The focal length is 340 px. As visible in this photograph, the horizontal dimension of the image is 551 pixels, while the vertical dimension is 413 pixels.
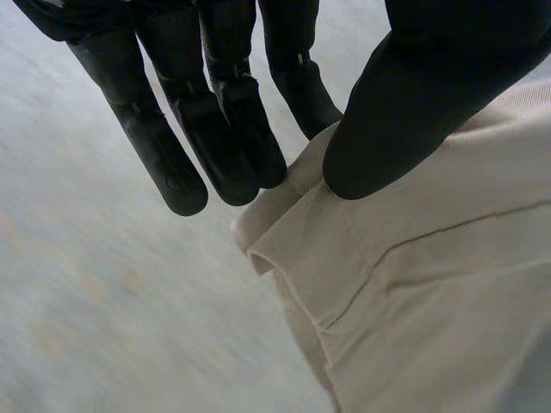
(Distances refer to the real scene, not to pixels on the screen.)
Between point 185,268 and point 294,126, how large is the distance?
32.8cm

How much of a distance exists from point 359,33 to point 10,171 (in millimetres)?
714

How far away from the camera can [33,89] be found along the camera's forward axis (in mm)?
603

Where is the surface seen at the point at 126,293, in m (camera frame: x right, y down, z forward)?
(-0.238, 0.134, 0.533)

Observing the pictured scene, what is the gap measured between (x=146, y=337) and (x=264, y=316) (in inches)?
7.31

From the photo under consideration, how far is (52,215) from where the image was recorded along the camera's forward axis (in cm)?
55.1

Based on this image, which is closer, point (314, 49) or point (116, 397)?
point (116, 397)

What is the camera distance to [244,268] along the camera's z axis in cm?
56.5

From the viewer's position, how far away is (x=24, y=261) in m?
0.529

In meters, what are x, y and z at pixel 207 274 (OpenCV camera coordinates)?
(-0.114, 0.108, 0.555)

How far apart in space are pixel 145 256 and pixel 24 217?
8.13 inches

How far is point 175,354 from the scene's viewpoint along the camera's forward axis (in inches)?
20.42

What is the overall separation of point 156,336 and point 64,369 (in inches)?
5.40

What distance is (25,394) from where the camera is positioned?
0.484m

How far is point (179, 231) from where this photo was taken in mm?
568

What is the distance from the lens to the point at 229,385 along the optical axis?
51.7 cm

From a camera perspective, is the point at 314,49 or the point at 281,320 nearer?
the point at 281,320

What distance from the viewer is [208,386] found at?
513 mm

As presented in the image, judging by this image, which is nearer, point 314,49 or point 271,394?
point 271,394

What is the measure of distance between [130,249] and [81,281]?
0.087 meters

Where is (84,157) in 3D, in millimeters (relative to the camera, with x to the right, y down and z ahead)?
(-332, -89, 582)
